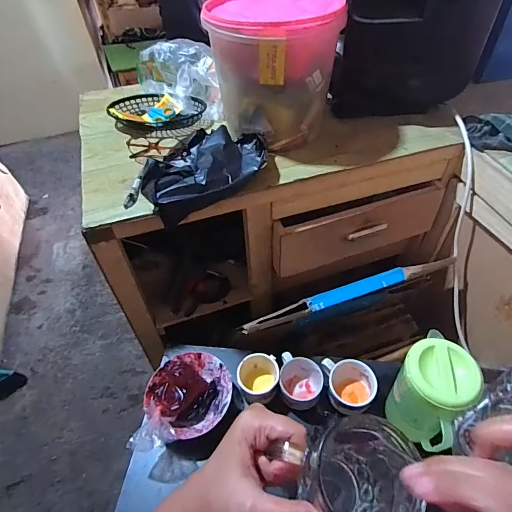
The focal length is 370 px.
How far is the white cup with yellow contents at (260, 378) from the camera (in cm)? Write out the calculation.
Edges: (259, 352), (259, 403)
True span ≈ 9.8 cm
Span in pixels = 403 − 352 = 51 px
Distance from the camera = focal length × true span ÷ span in pixels = 370 × 9.8 ÷ 51 = 71.1 cm
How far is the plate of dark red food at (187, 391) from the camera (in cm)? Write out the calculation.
Edges: (187, 352), (187, 440)
True span ≈ 16.5 cm
Span in pixels = 440 − 352 = 88 px
Distance from the camera = focal length × true span ÷ span in pixels = 370 × 16.5 ÷ 88 = 69.4 cm
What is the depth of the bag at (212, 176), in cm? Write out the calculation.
Edges: (148, 202), (259, 137)
True span ≈ 23.6 cm
Span in pixels = √((259 − 148)² + (202 − 137)²) = 129 px
Distance from the camera = focal length × true span ÷ span in pixels = 370 × 23.6 ÷ 129 = 67.7 cm
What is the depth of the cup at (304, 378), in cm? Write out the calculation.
Edges: (301, 357), (301, 410)
True span ≈ 10.4 cm
Span in pixels = 410 − 357 = 53 px
Distance from the camera = focal length × true span ÷ span in pixels = 370 × 10.4 ÷ 53 = 72.6 cm
